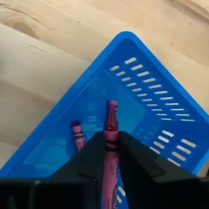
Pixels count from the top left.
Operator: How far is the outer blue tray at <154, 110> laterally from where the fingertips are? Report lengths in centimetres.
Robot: Right by 4.6 cm
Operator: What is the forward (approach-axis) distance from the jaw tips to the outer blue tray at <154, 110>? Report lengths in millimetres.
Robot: 72 mm
